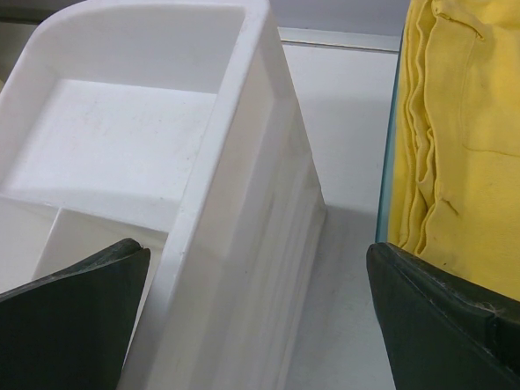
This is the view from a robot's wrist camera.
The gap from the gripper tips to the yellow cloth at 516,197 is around 23.7 cm.
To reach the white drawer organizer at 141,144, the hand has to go left.
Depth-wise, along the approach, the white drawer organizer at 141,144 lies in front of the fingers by 8.0 cm.
